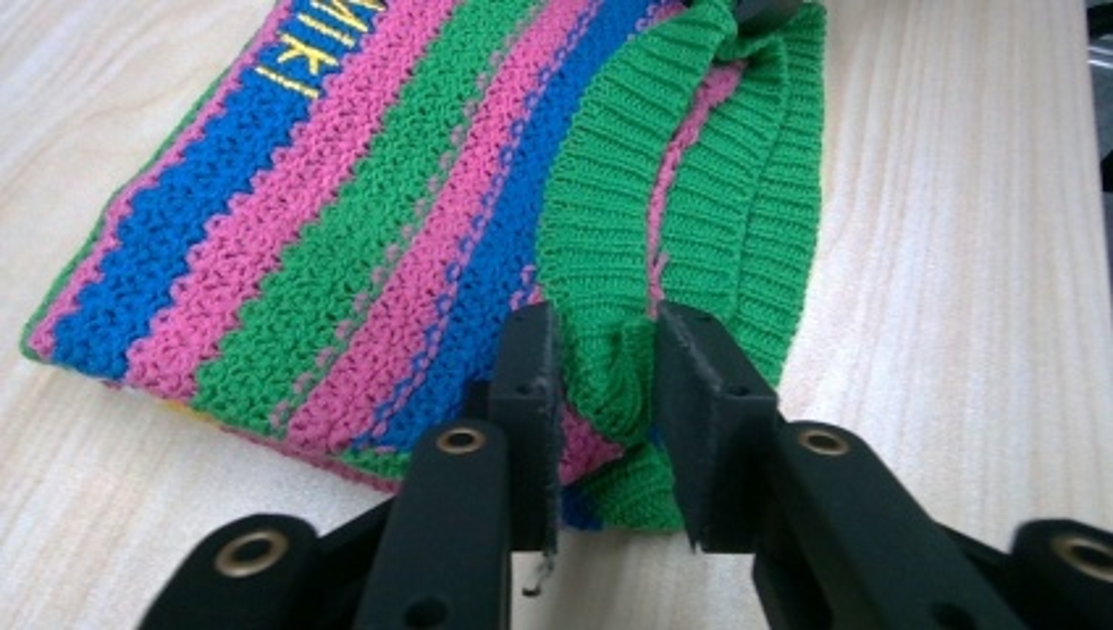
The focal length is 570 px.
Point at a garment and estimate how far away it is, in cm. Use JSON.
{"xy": [447, 161], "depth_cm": 10.9}
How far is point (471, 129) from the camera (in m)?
0.114
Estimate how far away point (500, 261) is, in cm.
10.2
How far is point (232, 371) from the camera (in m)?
0.088
